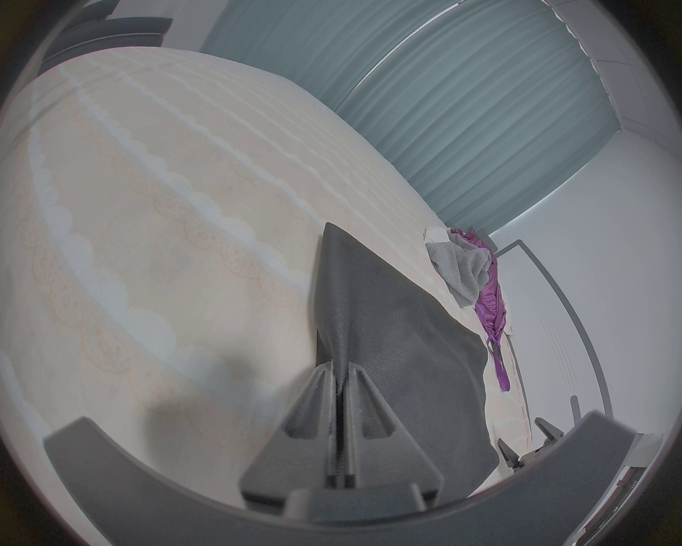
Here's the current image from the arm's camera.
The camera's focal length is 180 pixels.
Prompt: Taking depth into account, what's the distance between pixel (284, 358) and pixel (280, 310)?
Options: 0.10m | 0.04m | 0.06m | 0.03m
Response: 0.03m

Prompt: Quick check: how far is pixel (485, 219) from pixel (421, 186)?
Options: 0.34m | 0.68m
Response: 0.68m

Prompt: Which of these two is further from the camera: pixel (421, 186), pixel (284, 358)?
Options: pixel (284, 358) | pixel (421, 186)
Response: pixel (421, 186)

